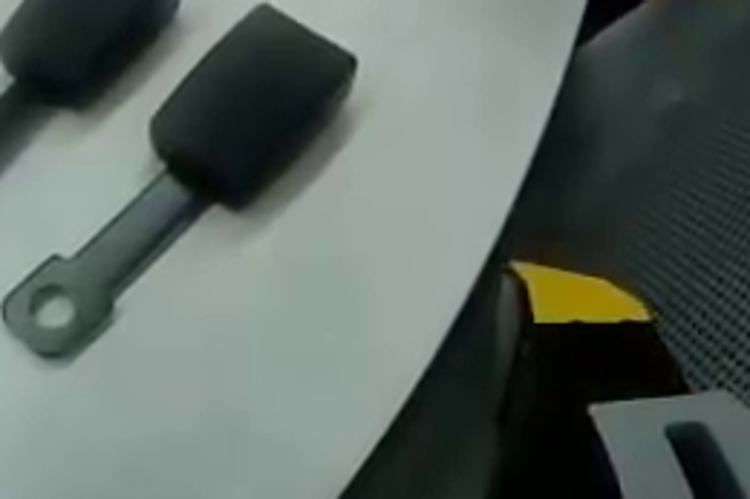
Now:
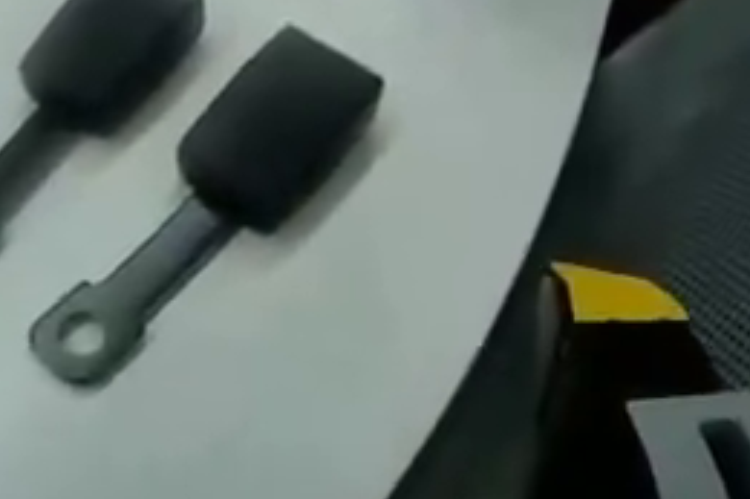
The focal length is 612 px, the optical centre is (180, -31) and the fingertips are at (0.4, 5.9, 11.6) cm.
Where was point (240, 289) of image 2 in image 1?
[211, 265]
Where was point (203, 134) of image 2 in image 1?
[176, 110]
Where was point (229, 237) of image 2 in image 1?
[200, 213]
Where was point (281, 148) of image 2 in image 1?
[253, 126]
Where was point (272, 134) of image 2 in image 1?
[244, 112]
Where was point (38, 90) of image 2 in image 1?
[15, 65]
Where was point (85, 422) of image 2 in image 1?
[54, 398]
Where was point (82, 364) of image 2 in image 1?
[52, 338]
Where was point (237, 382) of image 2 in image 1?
[206, 359]
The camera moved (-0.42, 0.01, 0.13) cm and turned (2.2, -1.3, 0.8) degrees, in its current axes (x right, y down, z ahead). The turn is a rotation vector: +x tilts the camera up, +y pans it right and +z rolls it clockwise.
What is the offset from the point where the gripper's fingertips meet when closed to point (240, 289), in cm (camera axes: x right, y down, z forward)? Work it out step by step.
In image 1: (211, 265)
Lens distortion: too large to triangulate
Estimated depth ≈ 18.1 cm
Right of the camera ≈ 2.0 cm
Down from the camera ≈ 10.5 cm
From the fingertips = (right, down, depth) - fingertips = (2.0, 10.5, 18.1) - (0.4, 5.9, 11.6) = (1.6, 4.6, 6.5) cm
Is that point where the fingertips would close? no
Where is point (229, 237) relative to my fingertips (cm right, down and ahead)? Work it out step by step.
In image 1: (200, 213)
Lens distortion: too large to triangulate
Estimated depth ≈ 19.6 cm
Right of the camera ≈ 1.7 cm
Down from the camera ≈ 9.3 cm
From the fingertips = (right, down, depth) - fingertips = (1.7, 9.3, 19.6) - (0.4, 5.9, 11.6) = (1.3, 3.4, 8.0) cm
Is that point where the fingertips would close? no
